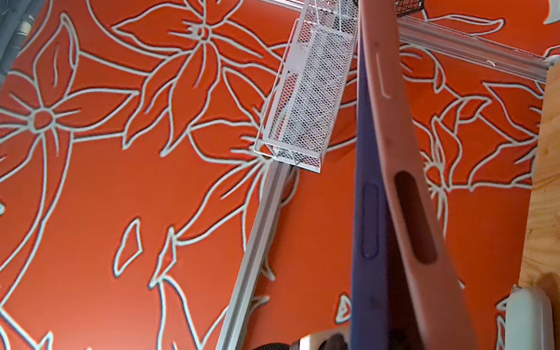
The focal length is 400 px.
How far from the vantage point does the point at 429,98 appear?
704 millimetres

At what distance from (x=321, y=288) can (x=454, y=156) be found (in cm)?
32.3

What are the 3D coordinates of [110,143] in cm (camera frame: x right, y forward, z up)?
(-28.3, 77.7, 5.8)

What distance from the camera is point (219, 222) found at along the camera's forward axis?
73.0 cm

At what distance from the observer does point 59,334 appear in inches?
29.25

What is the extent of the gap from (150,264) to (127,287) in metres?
0.046

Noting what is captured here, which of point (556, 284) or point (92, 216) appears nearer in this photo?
point (556, 284)

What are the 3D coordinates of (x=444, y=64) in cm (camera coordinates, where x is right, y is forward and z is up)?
(31.9, 70.8, 20.1)

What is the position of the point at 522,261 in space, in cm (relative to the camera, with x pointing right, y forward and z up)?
(38.7, 58.2, -13.0)

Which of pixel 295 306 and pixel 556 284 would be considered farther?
pixel 295 306

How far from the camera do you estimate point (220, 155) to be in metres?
0.746

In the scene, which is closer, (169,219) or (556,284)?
(556,284)

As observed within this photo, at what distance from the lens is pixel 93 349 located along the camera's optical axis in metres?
0.732

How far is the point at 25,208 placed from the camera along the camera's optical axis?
779mm

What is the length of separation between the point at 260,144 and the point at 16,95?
0.437 metres

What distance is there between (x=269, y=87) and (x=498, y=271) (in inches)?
20.31

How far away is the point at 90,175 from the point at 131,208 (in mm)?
92

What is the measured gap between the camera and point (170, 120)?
767 mm

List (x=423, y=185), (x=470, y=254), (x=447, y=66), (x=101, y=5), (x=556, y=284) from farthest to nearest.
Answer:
(x=101, y=5), (x=447, y=66), (x=470, y=254), (x=556, y=284), (x=423, y=185)

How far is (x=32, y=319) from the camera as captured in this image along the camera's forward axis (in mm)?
752

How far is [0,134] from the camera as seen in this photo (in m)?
0.805

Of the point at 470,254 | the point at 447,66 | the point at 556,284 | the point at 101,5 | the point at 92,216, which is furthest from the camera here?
the point at 101,5

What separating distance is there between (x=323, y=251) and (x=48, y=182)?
1.565 feet
